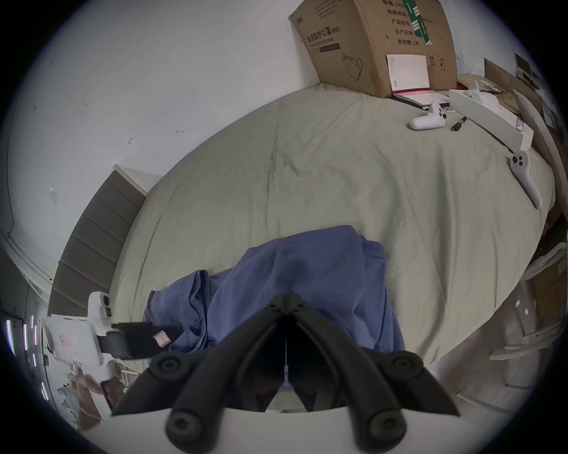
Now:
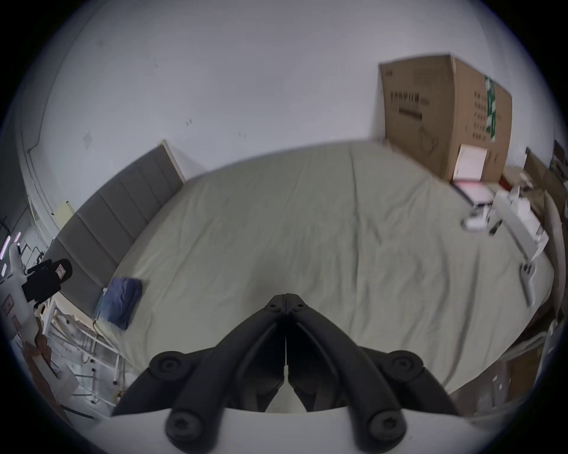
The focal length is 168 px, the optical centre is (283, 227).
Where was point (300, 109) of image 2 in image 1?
[223, 86]
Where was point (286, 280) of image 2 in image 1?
[206, 243]
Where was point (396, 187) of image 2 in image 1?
[321, 117]
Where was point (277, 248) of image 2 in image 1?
[202, 217]
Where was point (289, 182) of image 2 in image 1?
[219, 155]
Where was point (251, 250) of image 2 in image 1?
[184, 228]
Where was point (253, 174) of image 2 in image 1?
[194, 162]
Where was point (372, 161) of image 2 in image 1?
[300, 105]
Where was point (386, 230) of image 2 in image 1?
[305, 159]
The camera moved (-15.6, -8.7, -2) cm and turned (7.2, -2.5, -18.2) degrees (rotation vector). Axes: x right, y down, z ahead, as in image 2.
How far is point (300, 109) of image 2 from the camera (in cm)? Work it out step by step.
Match in image 1: (223, 86)
Lens distortion: too large to triangulate
Estimated depth ≈ 83.2 cm
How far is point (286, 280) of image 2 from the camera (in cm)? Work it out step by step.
Match in image 1: (206, 243)
Lens distortion: too large to triangulate
Estimated depth ≈ 34.0 cm
